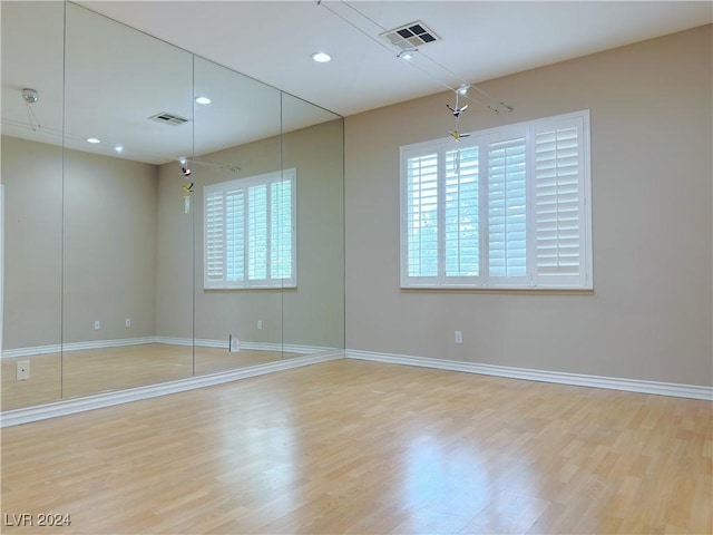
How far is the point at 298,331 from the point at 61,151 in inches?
112

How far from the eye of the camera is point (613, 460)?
97.9 inches

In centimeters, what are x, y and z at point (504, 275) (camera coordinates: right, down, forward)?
(144, 8, 471)

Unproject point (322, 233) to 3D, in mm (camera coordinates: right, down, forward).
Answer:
(-402, -402, 5727)

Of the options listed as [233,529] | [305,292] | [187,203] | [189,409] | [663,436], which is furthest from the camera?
[305,292]

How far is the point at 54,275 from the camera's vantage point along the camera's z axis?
3.54 metres

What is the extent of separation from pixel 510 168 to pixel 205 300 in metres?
3.19

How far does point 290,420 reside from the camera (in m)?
3.26

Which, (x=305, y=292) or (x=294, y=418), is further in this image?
(x=305, y=292)

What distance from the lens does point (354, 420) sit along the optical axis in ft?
10.7

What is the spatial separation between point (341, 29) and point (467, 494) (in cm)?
342

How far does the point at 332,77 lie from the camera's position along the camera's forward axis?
189 inches

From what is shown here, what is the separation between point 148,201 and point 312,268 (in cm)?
195

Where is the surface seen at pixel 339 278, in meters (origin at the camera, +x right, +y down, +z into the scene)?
(-0.21, 0.13, 5.92)

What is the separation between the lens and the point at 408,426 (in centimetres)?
313

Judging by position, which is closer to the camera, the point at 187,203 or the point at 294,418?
the point at 294,418

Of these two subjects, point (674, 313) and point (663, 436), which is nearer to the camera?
point (663, 436)

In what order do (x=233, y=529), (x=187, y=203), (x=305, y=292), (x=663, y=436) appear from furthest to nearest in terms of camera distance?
(x=305, y=292)
(x=187, y=203)
(x=663, y=436)
(x=233, y=529)

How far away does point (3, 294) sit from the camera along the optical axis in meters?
3.32

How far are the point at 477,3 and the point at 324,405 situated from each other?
3.15 metres

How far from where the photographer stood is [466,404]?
3.69 m

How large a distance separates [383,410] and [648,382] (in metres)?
2.27

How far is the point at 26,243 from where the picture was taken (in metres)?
3.38
